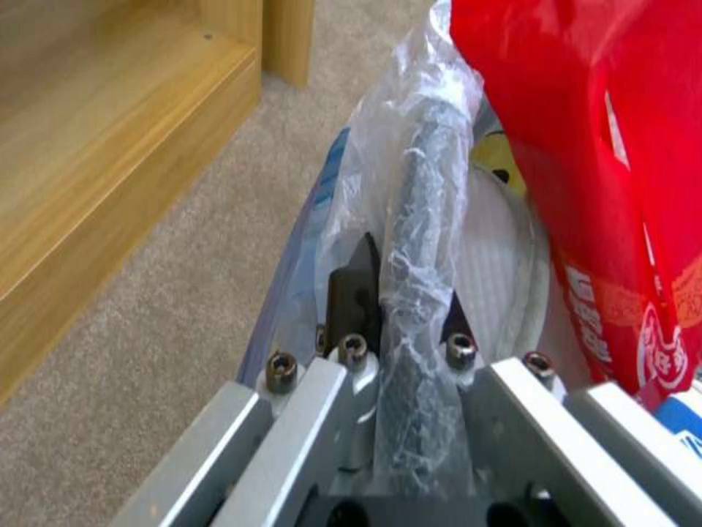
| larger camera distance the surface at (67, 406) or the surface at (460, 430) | surface at (67, 406) |
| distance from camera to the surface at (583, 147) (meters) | 0.106 |
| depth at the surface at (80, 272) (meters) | 0.405 |
